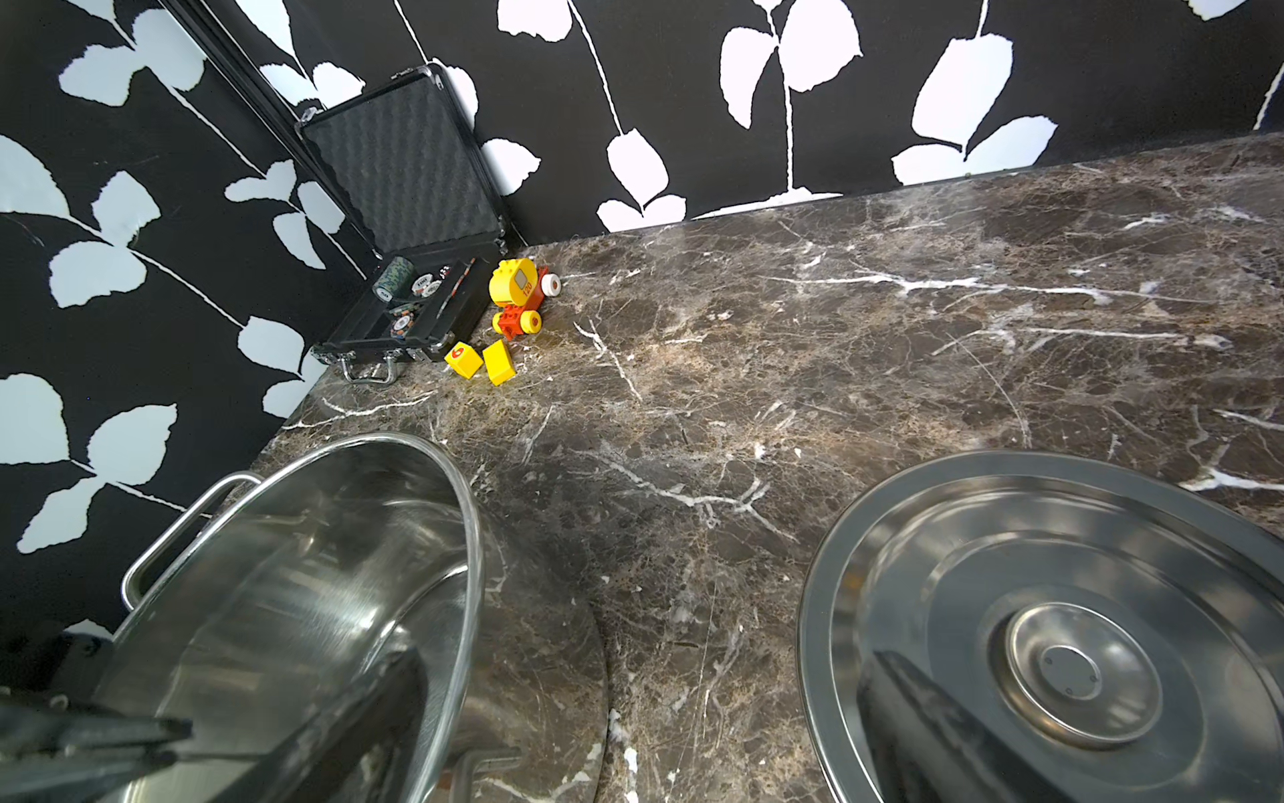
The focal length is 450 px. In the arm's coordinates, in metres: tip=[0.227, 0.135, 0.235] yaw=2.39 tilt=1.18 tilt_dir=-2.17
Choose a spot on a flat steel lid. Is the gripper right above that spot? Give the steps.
Flat steel lid: pixel (1041, 590)
Going straight down, the gripper lands at: (774, 759)
Error right in the image ≈ 0.160 m
Error up in the image ≈ 0.069 m
Image right, in the arm's axes = (cos(yaw), sin(yaw)) = (cos(2.39), sin(2.39)) = (-0.731, 0.683)
Image up, in the arm's axes = (-sin(yaw), cos(yaw)) = (-0.683, -0.731)
Move = error right · image right + error up · image up = 0.160 · (-0.731, 0.683) + 0.069 · (-0.683, -0.731) = (-0.164, 0.059) m
New position = tip + move = (0.227, 0.135) + (-0.164, 0.059) = (0.063, 0.194) m
Length of the move = √((-0.164)² + 0.059²) = 0.174 m
Lined up (within 0.02 m)? 0.174 ≥ 0.02, so no
